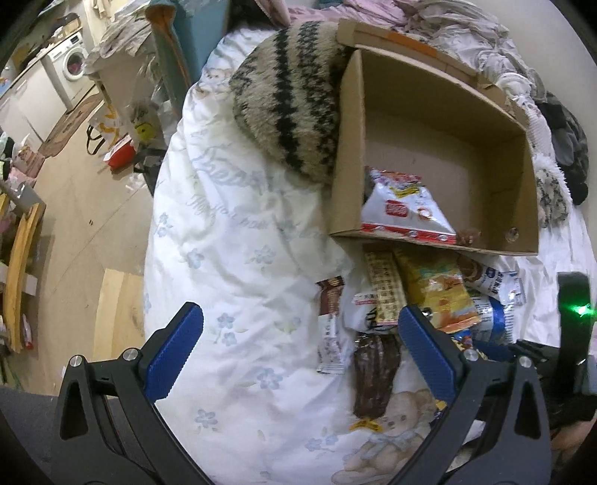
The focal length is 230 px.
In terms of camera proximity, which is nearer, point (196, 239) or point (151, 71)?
point (196, 239)

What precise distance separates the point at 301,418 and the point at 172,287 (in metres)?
0.182

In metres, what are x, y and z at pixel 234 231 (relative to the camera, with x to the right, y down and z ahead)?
(-0.069, -0.009, 0.235)

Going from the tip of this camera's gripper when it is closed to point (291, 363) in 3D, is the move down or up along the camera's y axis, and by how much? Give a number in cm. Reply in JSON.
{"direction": "down", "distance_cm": 8.0}

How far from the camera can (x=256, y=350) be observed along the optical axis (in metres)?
0.192

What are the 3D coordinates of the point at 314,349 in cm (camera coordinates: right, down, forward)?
(1.3, 10.2, 19.8)

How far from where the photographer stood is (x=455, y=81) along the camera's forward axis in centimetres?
16.7

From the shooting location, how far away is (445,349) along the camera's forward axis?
0.220 ft

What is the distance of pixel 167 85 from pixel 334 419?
2.071ft

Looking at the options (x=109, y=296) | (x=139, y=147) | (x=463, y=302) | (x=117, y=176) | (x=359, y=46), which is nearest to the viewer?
(x=359, y=46)

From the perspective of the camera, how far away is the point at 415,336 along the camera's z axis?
0.087 m

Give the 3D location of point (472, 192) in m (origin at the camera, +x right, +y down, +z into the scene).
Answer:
(0.263, -0.071, 0.273)

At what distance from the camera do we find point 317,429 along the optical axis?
6.30 inches

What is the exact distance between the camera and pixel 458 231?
0.262 metres

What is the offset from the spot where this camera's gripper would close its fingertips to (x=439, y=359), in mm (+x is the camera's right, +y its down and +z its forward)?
(51, 9, -66)

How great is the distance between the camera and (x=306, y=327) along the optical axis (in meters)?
0.205

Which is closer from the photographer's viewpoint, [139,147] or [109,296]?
[109,296]

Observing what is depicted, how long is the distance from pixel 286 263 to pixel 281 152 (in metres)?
0.127

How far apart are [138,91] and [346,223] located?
0.651 m

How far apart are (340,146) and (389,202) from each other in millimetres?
80

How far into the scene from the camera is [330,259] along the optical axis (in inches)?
9.17

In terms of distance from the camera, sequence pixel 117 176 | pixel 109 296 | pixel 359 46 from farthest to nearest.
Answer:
pixel 117 176, pixel 109 296, pixel 359 46

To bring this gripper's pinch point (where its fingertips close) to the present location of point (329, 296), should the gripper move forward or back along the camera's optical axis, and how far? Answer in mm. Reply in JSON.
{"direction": "forward", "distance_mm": 73}

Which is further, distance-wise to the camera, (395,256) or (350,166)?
(395,256)

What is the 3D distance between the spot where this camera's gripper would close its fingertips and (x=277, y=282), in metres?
0.092

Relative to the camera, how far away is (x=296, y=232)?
0.242 metres

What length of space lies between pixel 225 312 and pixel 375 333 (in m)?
0.147
